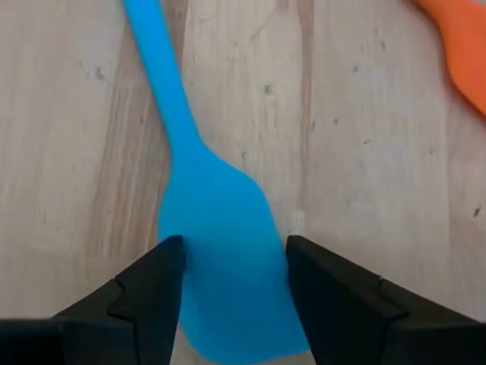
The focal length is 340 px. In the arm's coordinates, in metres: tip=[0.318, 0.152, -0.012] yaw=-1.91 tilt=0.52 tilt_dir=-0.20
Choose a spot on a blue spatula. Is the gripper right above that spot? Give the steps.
Blue spatula: at (224, 237)
Spot straight below the gripper: (233, 248)
Gap right in the image: about -0.003 m
Gap up in the image: about 0.003 m
Image right, in the arm's axes = (cos(yaw), sin(yaw)) = (cos(-1.91), sin(-1.91)) = (-0.333, -0.943)
Image up, in the arm's axes = (-sin(yaw), cos(yaw)) = (0.943, -0.333)
Move = gap right * image right + gap up * image up = -0.003 * (-0.333, -0.943) + 0.003 * (0.943, -0.333) = (0.004, 0.002) m
Target = tip + move = (0.318, 0.152) + (0.004, 0.002) = (0.322, 0.154) m
Distance to move = sqrt(0.004^2 + 0.002^2) = 0.004 m
Lined up (within 0.02 m)? 0.004 < 0.02, so yes
